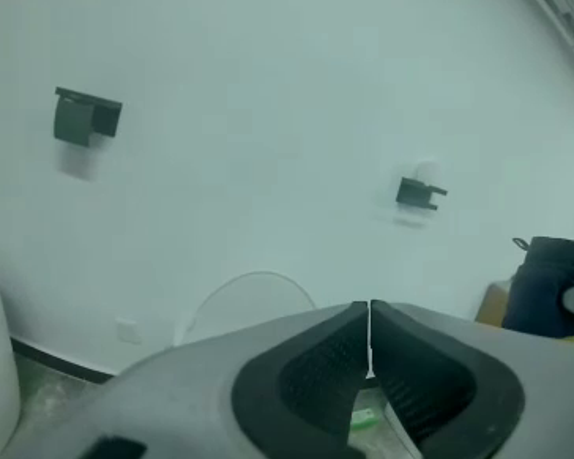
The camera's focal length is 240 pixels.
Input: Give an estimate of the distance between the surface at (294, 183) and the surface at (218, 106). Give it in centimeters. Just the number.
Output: 32.7
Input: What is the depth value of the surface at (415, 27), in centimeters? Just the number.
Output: 61.5
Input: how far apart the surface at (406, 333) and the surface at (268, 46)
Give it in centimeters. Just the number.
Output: 79.7
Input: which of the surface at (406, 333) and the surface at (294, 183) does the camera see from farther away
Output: surface at (294, 183)
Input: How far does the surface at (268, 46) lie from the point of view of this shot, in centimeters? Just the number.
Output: 61.1
